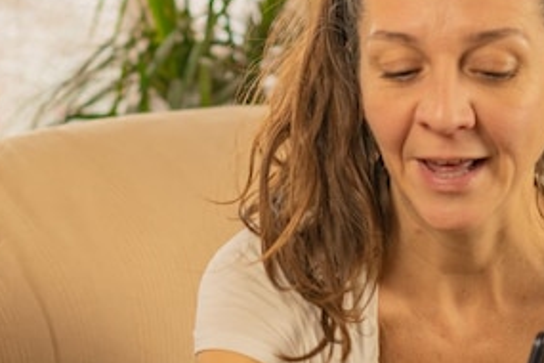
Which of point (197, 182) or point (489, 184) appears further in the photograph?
point (197, 182)

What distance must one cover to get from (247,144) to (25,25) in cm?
188

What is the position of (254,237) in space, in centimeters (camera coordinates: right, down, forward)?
(-2, 6, 192)

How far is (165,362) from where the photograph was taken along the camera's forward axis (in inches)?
84.5

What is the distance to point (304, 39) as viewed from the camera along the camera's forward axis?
1.90 meters

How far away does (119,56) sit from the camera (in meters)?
3.80

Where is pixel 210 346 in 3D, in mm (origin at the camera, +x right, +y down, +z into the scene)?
(-59, 158, 1843)

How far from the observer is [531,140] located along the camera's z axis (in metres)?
1.73

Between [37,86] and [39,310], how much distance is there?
211cm

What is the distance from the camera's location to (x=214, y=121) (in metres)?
2.35

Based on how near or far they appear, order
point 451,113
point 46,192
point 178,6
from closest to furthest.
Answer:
point 451,113
point 46,192
point 178,6

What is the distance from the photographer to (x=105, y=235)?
2.15 m

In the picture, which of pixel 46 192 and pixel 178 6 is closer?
pixel 46 192

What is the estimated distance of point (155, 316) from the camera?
215 cm

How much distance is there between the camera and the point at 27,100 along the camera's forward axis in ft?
13.2

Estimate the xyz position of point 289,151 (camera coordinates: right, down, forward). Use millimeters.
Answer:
(17, -30, 1928)

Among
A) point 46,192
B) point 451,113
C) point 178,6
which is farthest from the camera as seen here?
point 178,6

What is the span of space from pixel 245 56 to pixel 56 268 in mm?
1724

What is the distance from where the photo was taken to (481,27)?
1700mm

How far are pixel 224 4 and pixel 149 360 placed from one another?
1682 mm

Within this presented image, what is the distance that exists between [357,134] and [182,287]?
0.39m

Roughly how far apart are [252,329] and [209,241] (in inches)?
15.8
